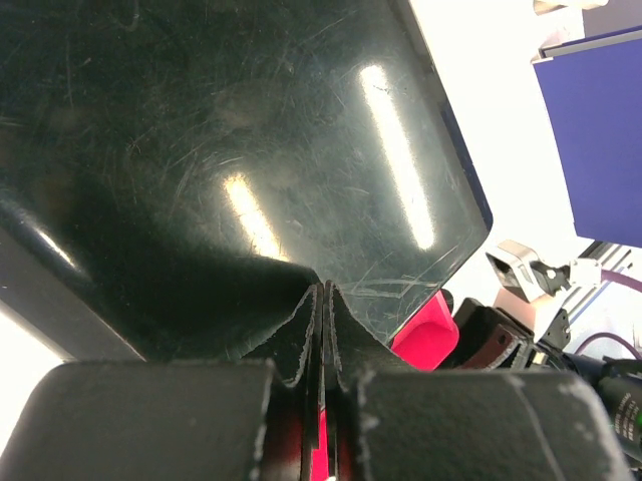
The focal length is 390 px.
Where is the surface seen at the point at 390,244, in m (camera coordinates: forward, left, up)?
(0.173, -0.028, -0.001)

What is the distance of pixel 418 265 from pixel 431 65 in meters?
0.091

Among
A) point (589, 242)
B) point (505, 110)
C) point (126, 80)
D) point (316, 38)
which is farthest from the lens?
point (589, 242)

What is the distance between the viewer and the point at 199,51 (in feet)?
0.414

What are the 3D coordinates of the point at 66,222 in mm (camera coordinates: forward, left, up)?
(117, 78, 6)

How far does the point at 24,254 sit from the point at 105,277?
0.074 ft

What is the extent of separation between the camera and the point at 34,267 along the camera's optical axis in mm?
118

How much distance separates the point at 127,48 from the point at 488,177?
43.0 cm

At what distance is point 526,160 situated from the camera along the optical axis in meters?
0.496

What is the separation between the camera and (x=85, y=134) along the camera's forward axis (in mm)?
115

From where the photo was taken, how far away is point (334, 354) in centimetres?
8.4

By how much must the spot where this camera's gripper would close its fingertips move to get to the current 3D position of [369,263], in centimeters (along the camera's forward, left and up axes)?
(1.9, -2.0, 1.0)

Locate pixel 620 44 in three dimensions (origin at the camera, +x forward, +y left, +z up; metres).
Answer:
(0.386, -0.291, 0.197)

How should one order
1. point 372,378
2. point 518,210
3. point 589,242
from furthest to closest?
1. point 589,242
2. point 518,210
3. point 372,378

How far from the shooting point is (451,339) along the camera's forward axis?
31.8 centimetres

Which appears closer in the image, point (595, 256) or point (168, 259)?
point (168, 259)

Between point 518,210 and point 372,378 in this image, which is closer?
point 372,378

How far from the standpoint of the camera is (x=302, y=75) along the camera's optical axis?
14.4 cm

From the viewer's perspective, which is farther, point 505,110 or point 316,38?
point 505,110

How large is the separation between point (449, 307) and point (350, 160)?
31.3 centimetres

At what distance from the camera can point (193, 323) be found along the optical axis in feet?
0.454

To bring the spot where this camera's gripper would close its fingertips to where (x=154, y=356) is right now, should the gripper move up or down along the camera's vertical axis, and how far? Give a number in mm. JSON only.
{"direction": "down", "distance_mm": 20}

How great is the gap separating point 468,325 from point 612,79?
1.031ft

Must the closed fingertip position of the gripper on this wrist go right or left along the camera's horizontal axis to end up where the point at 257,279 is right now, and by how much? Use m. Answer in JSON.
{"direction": "left", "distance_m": 0.024}

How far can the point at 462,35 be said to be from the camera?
402mm

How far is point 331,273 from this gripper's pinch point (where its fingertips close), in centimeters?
1.3

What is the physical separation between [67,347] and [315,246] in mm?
96
